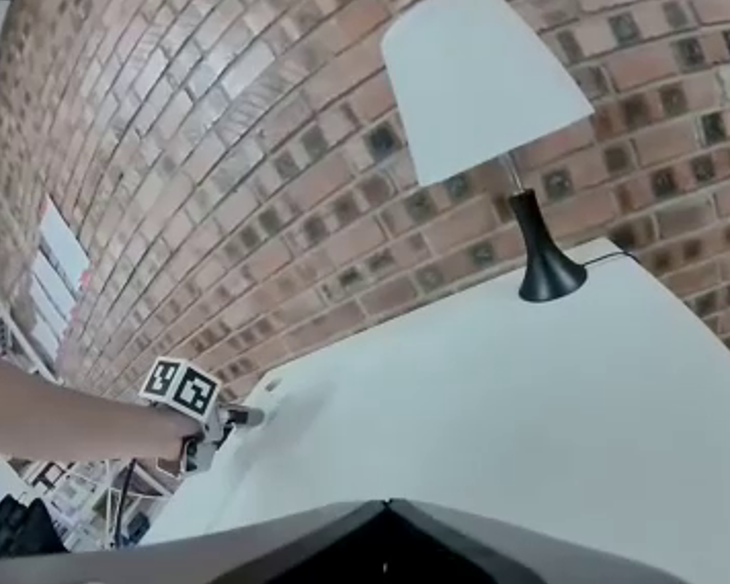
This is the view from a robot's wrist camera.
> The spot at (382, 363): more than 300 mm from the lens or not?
yep
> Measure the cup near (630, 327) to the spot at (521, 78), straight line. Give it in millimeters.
no cup visible
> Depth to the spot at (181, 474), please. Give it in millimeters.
351 mm
